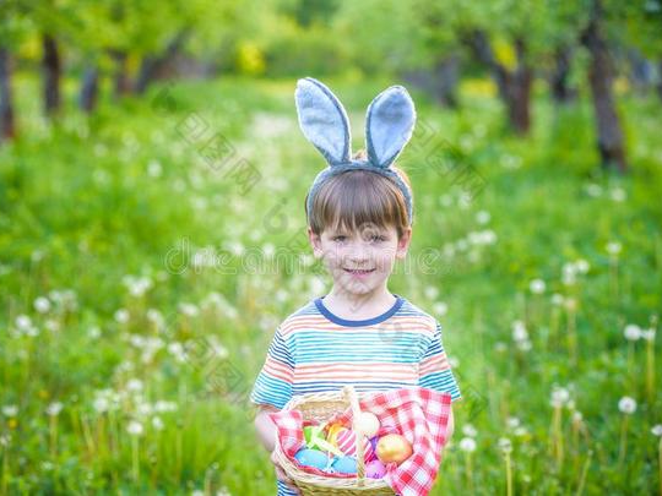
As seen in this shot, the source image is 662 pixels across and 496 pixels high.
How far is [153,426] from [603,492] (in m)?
2.23

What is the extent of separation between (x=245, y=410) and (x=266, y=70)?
45.6 m

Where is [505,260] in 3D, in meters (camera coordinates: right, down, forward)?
(1.53, 0.11, 6.35)

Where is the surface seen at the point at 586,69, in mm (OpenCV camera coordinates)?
(3067, -2148, 8695)

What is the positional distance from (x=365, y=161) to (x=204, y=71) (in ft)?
127

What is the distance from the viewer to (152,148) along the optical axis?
9.98 m

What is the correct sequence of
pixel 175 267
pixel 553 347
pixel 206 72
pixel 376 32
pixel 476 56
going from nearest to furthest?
pixel 553 347 → pixel 175 267 → pixel 476 56 → pixel 376 32 → pixel 206 72

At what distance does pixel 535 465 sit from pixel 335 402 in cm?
175

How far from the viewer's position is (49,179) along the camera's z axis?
759 cm

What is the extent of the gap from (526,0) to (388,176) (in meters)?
8.50

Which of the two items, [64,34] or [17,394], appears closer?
[17,394]

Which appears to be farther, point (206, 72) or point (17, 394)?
point (206, 72)

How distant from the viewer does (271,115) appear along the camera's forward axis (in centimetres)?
1958

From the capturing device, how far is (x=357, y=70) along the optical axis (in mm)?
47081

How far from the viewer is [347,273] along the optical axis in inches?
88.9

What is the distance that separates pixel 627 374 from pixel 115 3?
38.0 feet

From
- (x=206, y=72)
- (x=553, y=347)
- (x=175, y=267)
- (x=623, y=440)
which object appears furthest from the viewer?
(x=206, y=72)

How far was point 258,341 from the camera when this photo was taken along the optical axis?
5.12 meters

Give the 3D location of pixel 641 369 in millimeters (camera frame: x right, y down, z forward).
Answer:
(1859, 726, 4343)

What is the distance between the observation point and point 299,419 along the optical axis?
2.10m

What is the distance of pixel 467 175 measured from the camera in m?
9.03

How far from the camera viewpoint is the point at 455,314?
5699mm
